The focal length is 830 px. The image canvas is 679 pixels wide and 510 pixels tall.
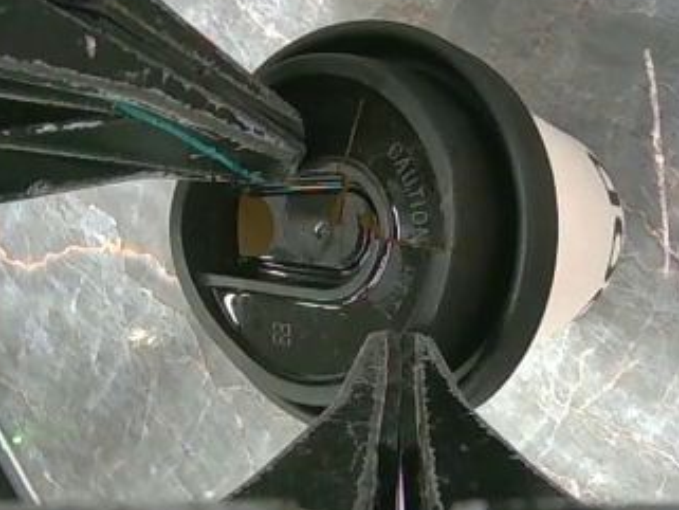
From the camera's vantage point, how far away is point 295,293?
17.0 cm

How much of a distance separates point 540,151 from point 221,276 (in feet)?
0.24

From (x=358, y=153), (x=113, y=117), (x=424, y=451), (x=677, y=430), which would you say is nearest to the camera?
(x=424, y=451)

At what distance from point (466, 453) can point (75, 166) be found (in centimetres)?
10.0

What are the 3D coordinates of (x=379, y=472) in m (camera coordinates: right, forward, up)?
(0.004, 0.088, -0.023)

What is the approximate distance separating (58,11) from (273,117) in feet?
0.15

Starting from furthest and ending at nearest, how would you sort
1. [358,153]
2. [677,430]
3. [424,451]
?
[677,430] > [358,153] > [424,451]

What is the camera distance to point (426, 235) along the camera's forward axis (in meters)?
0.15

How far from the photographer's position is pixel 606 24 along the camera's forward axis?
254 mm

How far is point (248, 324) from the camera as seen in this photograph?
7.11 inches

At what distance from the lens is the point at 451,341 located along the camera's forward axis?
0.15 m

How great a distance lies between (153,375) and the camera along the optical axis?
36.8cm

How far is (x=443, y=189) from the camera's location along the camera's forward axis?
14.8cm

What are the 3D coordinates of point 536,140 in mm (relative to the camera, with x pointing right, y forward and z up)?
(37, 153, 22)

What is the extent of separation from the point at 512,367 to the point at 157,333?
238 millimetres

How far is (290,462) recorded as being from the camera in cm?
9.1

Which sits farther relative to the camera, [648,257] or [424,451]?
[648,257]

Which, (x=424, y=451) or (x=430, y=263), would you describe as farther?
(x=430, y=263)

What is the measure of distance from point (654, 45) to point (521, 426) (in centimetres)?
13.0

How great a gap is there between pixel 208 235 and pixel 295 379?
0.04 metres

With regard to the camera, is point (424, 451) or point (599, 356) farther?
point (599, 356)

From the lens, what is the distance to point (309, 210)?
170 millimetres

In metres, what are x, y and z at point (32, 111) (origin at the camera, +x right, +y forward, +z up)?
(-0.049, 0.138, 0.023)
